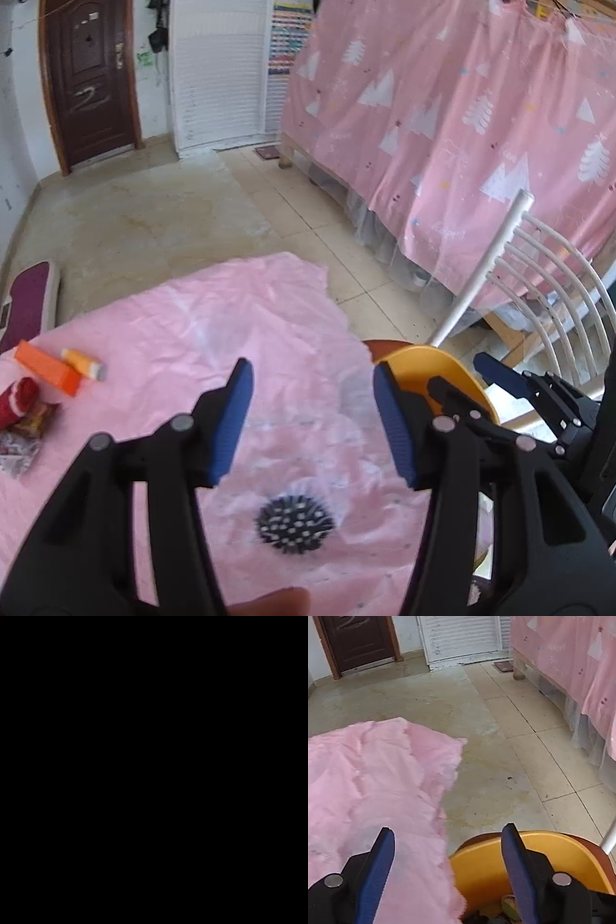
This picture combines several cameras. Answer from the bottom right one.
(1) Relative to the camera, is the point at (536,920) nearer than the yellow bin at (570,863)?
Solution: yes
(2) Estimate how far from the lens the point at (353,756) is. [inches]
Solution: Its depth is about 9.7 inches.
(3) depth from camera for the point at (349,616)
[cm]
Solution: The depth is 228.4 centimetres.
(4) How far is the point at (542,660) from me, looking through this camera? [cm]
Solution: Roughly 146.4 centimetres.
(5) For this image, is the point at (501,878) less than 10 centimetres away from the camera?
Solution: no
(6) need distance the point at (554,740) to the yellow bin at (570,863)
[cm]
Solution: Estimated: 122.0 centimetres.
